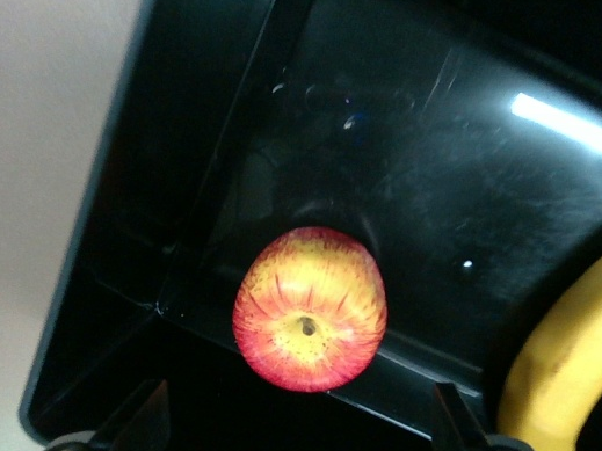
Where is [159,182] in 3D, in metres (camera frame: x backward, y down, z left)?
(-0.201, -0.019, 0.061)

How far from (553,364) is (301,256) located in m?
0.141

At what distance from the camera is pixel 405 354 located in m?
0.262

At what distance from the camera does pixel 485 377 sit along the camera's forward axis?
0.259 metres

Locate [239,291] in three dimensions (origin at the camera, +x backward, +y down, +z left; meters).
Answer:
(-0.204, 0.030, 0.027)

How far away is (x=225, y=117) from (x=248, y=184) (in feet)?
0.122

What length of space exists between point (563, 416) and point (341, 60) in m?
0.213

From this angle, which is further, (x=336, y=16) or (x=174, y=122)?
(x=336, y=16)

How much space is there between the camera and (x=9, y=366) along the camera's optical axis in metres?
0.308

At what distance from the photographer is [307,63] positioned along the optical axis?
228 mm

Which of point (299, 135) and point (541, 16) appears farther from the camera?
point (299, 135)

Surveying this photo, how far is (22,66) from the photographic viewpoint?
0.826 feet

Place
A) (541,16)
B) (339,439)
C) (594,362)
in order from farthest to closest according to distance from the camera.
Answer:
(339,439) > (594,362) > (541,16)

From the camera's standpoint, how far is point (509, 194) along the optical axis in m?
0.229

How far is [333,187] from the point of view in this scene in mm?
242

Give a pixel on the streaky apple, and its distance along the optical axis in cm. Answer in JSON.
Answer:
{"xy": [310, 307], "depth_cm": 18.6}

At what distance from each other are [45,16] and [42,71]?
1.07 inches

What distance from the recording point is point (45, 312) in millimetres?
292
